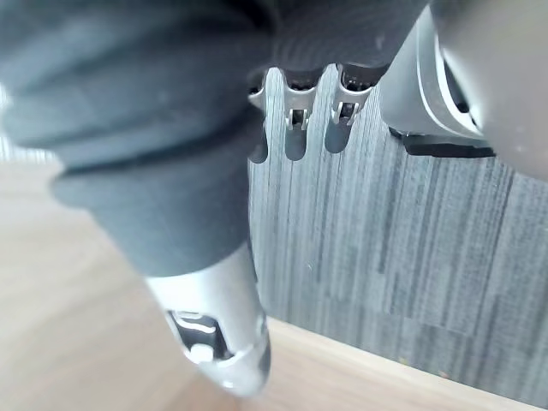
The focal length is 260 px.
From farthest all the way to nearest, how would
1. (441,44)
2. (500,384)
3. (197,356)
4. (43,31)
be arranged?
(500,384), (441,44), (197,356), (43,31)

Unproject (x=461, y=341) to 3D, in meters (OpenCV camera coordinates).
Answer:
(0.406, 0.261, 0.534)

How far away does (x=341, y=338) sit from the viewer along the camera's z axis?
64.7 centimetres

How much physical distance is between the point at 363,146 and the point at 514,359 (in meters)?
0.517

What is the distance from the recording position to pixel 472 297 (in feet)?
1.688

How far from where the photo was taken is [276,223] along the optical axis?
0.669 m

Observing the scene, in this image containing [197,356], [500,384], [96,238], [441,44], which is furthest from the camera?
[500,384]

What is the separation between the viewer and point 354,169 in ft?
1.864

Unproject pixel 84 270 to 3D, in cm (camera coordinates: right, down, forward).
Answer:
(-24.3, 7.4, 34.9)

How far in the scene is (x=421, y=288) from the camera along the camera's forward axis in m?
0.551

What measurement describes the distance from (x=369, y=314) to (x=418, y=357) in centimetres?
13.3

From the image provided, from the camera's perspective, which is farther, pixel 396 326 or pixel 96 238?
pixel 396 326

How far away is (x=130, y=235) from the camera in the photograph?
0.151 feet

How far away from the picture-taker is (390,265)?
1.867 feet

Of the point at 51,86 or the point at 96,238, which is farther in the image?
the point at 96,238

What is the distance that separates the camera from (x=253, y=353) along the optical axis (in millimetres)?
66

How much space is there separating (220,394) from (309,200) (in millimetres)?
500

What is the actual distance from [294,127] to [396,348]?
630 mm

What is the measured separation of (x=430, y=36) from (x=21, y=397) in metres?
0.502

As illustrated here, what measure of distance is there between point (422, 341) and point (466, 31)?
0.651 metres

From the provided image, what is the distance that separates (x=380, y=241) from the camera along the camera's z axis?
569 mm

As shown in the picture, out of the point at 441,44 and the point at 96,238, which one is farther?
the point at 96,238

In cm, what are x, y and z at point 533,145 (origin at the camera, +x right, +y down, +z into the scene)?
(9.7, -2.5, 9.2)
